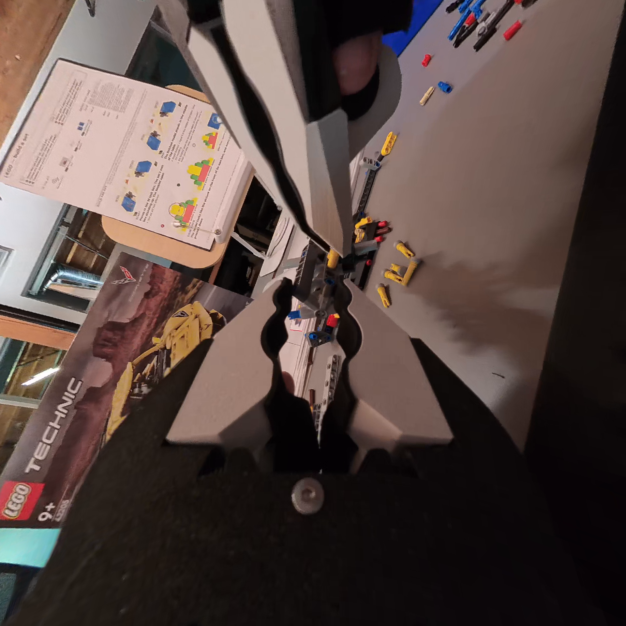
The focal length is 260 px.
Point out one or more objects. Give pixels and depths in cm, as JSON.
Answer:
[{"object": "grey table", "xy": [474, 203], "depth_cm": 17.2}, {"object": "yellow pin", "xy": [333, 259], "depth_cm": 14.1}, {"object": "grey Technic frame assembly", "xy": [315, 291], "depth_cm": 14.3}, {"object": "printed sheet", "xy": [118, 145], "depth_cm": 51.3}]

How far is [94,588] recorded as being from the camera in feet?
0.129

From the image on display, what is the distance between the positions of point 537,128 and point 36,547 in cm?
318.2

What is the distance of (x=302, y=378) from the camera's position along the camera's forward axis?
11.30 inches

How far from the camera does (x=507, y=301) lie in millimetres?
133

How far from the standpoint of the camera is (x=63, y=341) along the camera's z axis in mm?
2089

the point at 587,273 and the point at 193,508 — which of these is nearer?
the point at 193,508

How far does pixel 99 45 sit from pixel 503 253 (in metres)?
5.077

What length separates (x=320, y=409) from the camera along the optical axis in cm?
23.4

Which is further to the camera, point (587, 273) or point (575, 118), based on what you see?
point (575, 118)

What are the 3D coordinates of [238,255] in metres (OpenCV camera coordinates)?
(-0.597, -0.464, 2.104)

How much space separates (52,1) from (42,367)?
4.567m

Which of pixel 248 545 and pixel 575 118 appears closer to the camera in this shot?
pixel 248 545

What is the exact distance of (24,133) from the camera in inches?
20.41

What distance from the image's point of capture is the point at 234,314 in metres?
0.497

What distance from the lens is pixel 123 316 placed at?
16.31 inches

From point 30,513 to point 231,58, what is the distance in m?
0.517

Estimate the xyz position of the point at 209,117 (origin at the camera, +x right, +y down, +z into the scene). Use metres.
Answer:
(-0.206, -0.390, 0.524)
